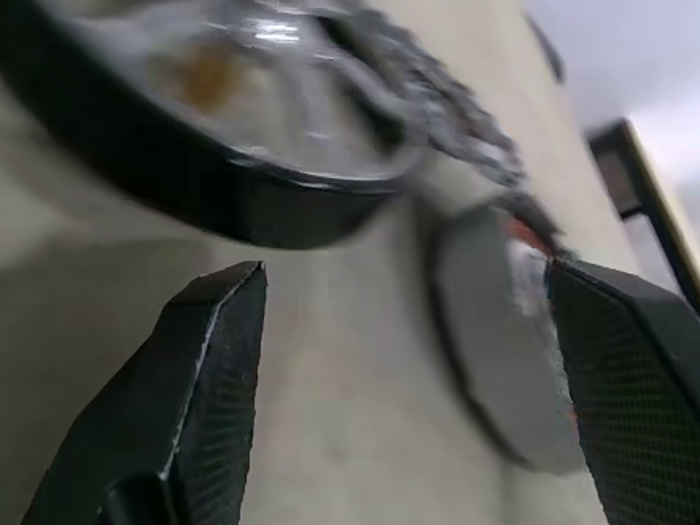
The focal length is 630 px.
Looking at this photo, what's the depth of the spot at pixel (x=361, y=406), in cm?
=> 14 cm or so.
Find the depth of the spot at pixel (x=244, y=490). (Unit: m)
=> It's roughly 0.09 m from the lens.
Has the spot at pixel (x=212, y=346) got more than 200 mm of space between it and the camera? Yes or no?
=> No
